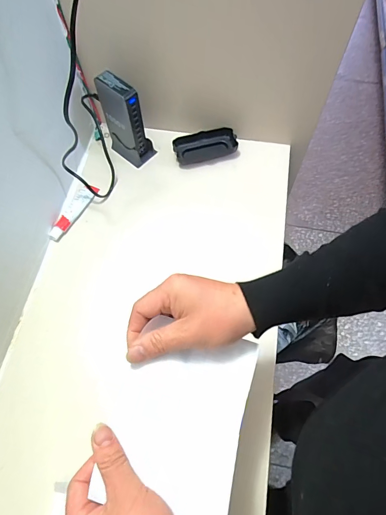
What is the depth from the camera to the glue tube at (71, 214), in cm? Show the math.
Opposite edges: (88, 191), (49, 238)
Actual size parallel to the image plane ≈ 9.9 cm
Size in pixels = √((88 − 49)² + (238 − 191)²) = 61 px
Focal length ≈ 350 px
Depth = focal length × actual size / size in pixels = 350 × 9.9 / 61 = 56.8 cm
